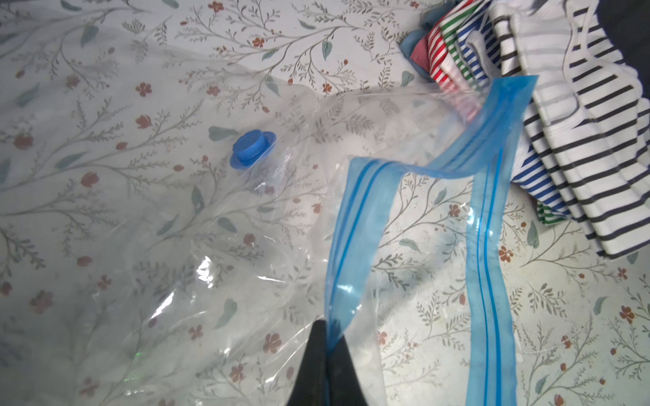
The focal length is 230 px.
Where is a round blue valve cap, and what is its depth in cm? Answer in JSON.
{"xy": [254, 144], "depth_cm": 23.6}
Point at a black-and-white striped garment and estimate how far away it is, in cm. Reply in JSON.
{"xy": [587, 127], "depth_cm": 23.9}
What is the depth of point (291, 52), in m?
0.303
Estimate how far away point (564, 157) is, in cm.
23.1
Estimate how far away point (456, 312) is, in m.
0.245
